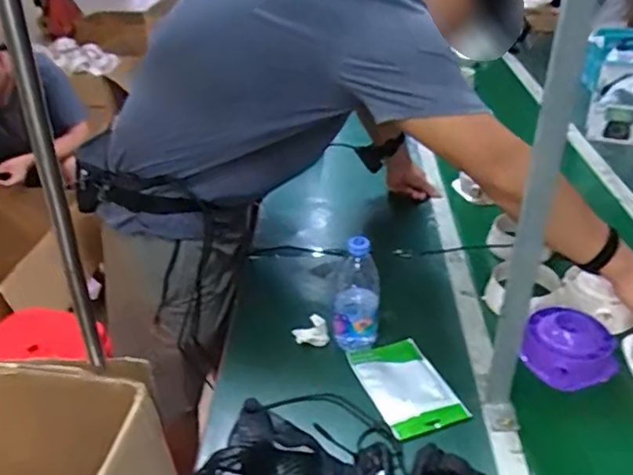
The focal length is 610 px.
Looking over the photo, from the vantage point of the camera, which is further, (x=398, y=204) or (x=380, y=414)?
(x=398, y=204)

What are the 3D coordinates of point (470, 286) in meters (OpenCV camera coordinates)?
(0.285, 0.091, 1.137)

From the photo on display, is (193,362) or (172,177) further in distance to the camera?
(193,362)

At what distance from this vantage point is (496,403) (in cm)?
87.5

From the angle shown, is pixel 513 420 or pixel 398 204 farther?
pixel 398 204

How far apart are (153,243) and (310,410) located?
0.425m

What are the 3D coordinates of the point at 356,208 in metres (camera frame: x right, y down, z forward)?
(0.093, -0.068, 1.423)

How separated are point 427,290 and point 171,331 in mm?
495

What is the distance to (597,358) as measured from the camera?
36.49 inches

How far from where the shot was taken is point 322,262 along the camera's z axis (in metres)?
1.171

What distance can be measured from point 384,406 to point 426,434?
7.0cm

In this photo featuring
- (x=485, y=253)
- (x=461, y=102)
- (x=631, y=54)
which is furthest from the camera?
(x=631, y=54)

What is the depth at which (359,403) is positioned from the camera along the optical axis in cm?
88.6

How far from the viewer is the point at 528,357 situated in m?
0.958

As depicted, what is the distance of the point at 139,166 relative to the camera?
3.382ft

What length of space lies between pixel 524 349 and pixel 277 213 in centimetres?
60.2

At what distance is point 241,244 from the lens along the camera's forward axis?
1.237 meters

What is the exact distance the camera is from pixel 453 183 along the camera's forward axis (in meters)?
1.432

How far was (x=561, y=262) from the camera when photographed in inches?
43.45

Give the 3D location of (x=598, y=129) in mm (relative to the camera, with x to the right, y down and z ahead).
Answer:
(748, -287, 1633)

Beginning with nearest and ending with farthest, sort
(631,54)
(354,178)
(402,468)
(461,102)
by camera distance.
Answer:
(402,468), (461,102), (354,178), (631,54)

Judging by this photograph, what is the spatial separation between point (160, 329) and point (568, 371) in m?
0.704

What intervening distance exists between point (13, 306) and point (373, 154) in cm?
95.5
